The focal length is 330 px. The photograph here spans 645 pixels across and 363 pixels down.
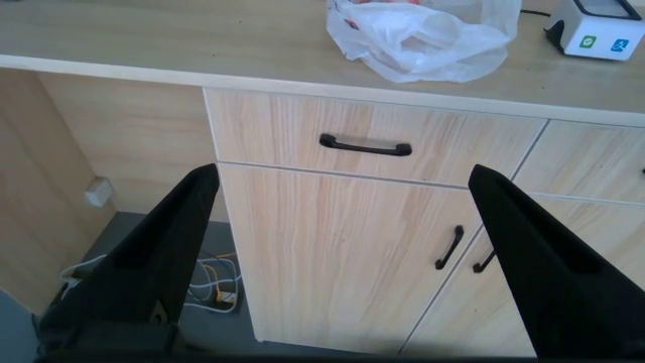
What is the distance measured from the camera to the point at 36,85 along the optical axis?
0.959 m

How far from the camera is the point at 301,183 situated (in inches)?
20.63

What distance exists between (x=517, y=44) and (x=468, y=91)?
220mm

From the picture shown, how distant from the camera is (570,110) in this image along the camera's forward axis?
0.397 metres

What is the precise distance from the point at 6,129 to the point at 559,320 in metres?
1.259

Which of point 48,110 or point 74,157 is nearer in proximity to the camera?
point 48,110

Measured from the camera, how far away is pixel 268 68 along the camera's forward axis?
1.390ft

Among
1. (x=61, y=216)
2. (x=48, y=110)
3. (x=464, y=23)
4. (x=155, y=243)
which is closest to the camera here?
(x=155, y=243)

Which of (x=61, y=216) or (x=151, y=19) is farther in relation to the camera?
(x=61, y=216)

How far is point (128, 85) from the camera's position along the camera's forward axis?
0.961 metres

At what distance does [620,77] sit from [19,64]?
0.809 metres

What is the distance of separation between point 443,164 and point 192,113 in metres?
0.815

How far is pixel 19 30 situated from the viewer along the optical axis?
0.469m

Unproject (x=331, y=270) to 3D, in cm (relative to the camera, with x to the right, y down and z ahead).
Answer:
(1.5, 17.2, 69.7)

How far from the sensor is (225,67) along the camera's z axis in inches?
16.50

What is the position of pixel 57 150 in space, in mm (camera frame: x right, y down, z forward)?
(-871, -126, 1067)

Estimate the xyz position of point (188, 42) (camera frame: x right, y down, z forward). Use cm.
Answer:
(-19.4, -20.9, 46.9)

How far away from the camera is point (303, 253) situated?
66.3 cm

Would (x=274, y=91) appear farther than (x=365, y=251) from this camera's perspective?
No

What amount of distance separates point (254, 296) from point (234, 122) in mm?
510

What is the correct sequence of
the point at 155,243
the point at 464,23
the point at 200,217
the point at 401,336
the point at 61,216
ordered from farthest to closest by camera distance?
the point at 61,216, the point at 401,336, the point at 464,23, the point at 200,217, the point at 155,243

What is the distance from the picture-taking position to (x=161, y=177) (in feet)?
4.046

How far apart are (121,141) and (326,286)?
2.896 ft
